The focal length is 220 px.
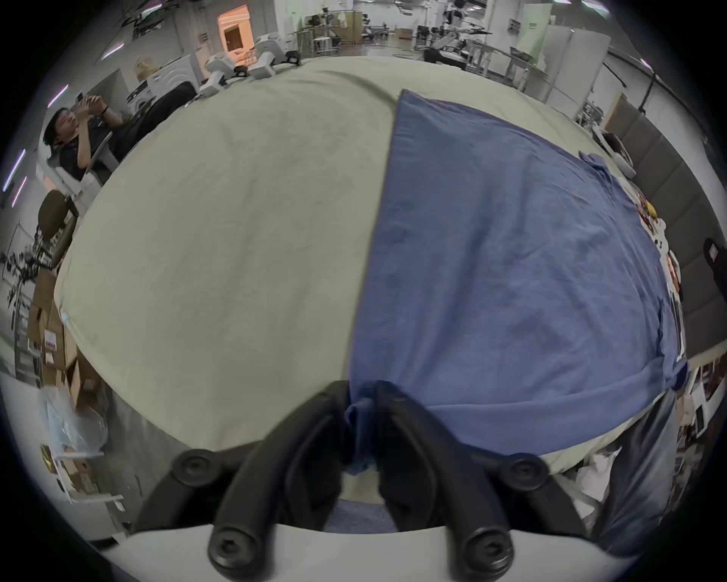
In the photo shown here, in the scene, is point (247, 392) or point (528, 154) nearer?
point (247, 392)

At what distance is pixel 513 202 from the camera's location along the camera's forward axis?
16.4 centimetres

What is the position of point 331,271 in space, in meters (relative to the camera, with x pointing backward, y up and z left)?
(-0.134, 0.013, 0.020)

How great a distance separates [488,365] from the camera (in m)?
0.12

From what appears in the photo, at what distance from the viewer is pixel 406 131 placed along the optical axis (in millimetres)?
203

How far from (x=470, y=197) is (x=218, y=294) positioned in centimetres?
21.4

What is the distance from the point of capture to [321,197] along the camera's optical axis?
0.16 meters

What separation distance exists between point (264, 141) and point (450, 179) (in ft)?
0.70

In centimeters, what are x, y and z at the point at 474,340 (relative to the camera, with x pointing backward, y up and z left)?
(-12.6, -3.1, -7.2)

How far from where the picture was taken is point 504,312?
12.9 cm

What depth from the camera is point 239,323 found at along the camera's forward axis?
12.1 centimetres

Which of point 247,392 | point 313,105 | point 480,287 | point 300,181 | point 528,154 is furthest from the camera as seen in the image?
point 313,105

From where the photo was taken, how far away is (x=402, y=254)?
14.1 cm

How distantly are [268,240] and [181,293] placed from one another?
0.08 metres

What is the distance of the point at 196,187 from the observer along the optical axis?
0.17 meters

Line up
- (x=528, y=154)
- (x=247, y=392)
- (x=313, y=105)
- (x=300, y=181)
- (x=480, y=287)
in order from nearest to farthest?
(x=247, y=392), (x=480, y=287), (x=300, y=181), (x=528, y=154), (x=313, y=105)

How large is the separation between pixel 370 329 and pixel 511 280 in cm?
10.9

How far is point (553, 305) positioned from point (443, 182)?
0.14 meters

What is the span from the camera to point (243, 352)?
114 mm

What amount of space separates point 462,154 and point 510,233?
112 mm

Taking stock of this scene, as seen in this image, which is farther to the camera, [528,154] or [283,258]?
[528,154]

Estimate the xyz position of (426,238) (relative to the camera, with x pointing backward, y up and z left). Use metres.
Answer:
(-0.145, 0.038, -0.045)

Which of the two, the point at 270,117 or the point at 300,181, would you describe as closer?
the point at 300,181
